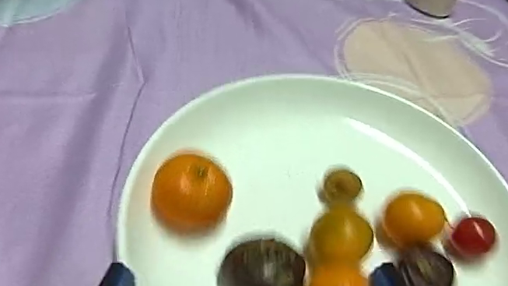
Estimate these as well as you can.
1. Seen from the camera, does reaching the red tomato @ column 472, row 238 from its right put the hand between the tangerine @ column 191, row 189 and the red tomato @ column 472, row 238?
No.
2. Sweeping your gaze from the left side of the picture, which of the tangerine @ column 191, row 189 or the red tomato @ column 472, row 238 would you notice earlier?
The tangerine.
